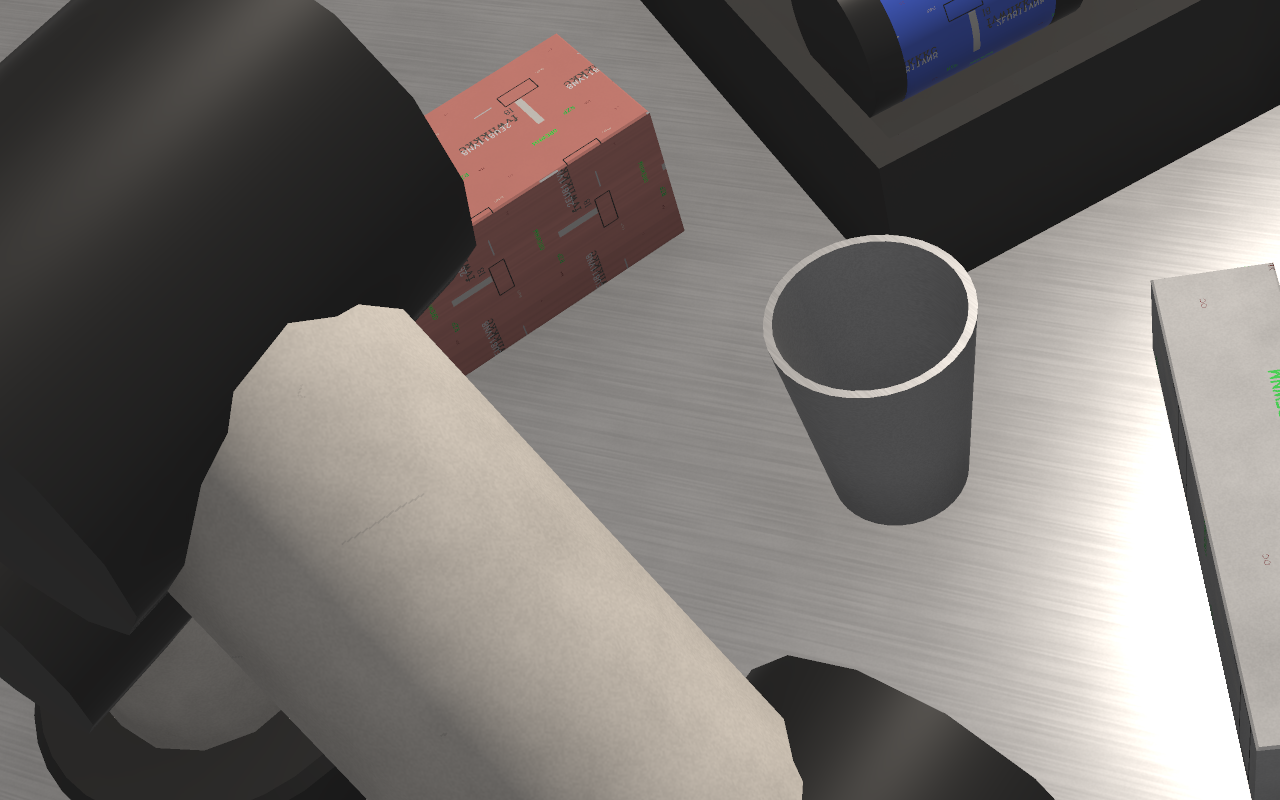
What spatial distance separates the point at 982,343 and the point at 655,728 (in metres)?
0.354

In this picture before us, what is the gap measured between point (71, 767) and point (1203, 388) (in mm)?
401

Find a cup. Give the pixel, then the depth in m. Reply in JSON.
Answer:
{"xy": [874, 342], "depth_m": 0.680}

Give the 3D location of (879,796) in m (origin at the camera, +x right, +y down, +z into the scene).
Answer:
(0.052, 0.085, 0.414)

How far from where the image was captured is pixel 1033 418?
695 mm

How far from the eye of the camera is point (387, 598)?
1.289 ft

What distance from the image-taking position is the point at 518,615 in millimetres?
398

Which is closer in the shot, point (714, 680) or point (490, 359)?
point (714, 680)

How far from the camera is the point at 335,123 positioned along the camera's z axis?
0.397 m

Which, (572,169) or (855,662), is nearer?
(855,662)

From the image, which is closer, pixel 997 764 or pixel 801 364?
pixel 997 764

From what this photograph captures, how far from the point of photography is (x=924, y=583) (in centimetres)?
66.1

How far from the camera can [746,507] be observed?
69.8cm

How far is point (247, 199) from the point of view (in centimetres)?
38.6

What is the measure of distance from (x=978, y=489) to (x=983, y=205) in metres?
0.114

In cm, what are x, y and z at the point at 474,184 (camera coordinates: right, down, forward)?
(-6.4, -8.3, 73.8)

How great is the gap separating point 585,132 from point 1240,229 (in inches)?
9.93

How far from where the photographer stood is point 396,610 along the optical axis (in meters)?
0.393
